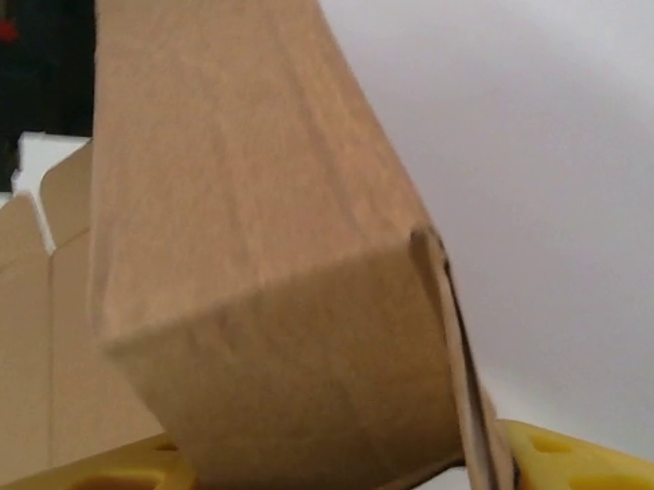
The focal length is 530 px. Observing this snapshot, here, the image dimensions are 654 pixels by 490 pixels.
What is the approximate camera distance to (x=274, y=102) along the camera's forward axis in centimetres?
7.5

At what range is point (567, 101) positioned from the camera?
274 millimetres

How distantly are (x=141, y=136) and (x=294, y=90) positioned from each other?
0.92 inches

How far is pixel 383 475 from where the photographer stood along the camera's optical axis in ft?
0.246

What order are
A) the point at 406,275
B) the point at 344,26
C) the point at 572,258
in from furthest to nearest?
the point at 344,26 → the point at 572,258 → the point at 406,275

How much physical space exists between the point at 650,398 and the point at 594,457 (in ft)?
0.548

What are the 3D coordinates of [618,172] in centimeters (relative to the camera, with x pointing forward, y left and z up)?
(25.0, -14.4, 3.6)

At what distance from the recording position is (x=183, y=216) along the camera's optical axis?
67mm

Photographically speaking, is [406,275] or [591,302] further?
[591,302]

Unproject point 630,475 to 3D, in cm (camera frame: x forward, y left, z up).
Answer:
(6.8, -4.1, -3.1)

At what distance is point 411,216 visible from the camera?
58 millimetres

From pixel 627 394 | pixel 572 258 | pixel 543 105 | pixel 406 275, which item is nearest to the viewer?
pixel 406 275

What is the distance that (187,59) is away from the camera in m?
0.087

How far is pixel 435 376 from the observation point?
6.7 centimetres

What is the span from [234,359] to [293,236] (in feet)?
0.052

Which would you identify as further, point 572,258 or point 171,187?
point 572,258

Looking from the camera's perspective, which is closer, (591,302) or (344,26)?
(591,302)

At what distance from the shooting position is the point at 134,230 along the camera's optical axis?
67mm

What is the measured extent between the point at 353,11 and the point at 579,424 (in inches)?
11.09

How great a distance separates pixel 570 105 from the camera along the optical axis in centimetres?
27.3

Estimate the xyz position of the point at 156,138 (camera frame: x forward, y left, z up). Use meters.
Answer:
(0.077, 0.024, 0.015)

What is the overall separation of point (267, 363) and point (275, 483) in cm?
2.2

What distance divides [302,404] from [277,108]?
0.133ft
